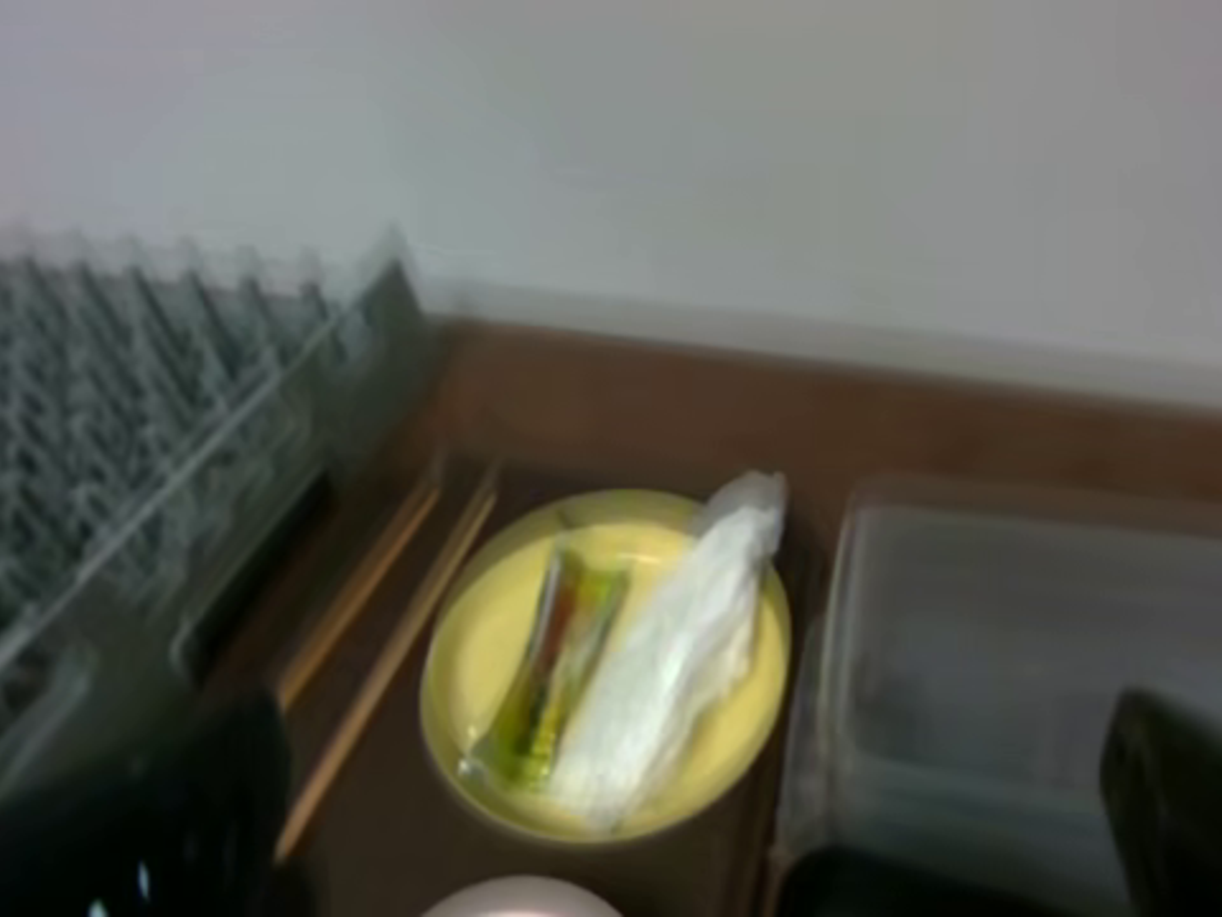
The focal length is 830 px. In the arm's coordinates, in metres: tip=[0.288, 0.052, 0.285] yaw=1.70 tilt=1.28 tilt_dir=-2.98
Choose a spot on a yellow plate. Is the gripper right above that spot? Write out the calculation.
Yellow plate: pixel (627, 523)
Spot straight below the gripper: below the picture
Offset right in the picture ≈ -0.063 m
Offset up in the picture ≈ 0.302 m
Picture right, in the arm's axes = (cos(yaw), sin(yaw)) = (cos(1.70), sin(1.70)) = (-0.129, 0.992)
Picture up, in the arm's axes = (-sin(yaw), cos(yaw)) = (-0.992, -0.129)
Move = offset right × picture right + offset up × picture up = -0.063 × (-0.129, 0.992) + 0.302 × (-0.992, -0.129) = (-0.291, -0.101) m
Target = tip + move = (0.288, 0.052) + (-0.291, -0.101) = (-0.003, -0.049) m
Length of the move = √((-0.291)² + (-0.101)²) = 0.308 m
Lined up (within 0.02 m)? 0.308 ≥ 0.02, so no
